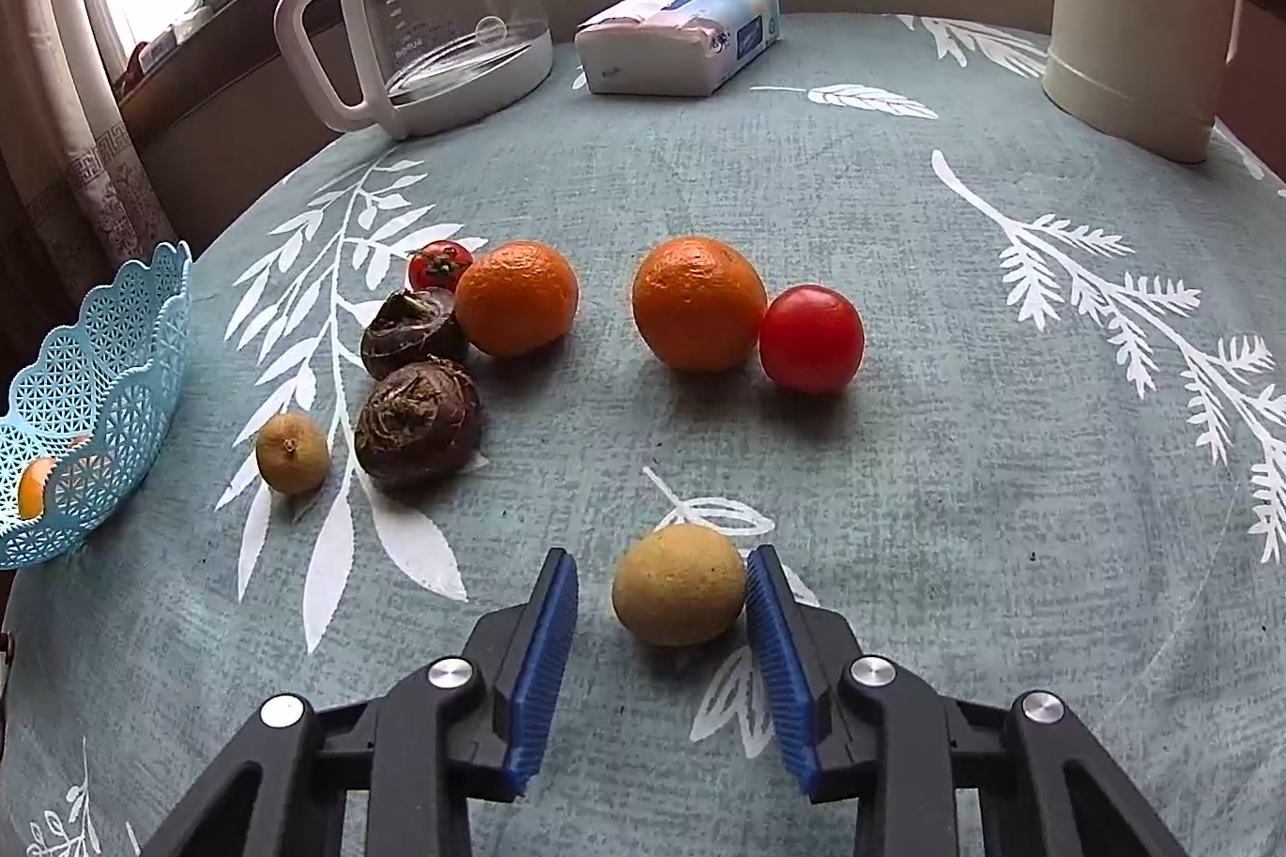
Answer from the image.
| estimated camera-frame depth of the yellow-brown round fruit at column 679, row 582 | 11 cm |
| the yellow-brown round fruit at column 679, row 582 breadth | 3 cm |
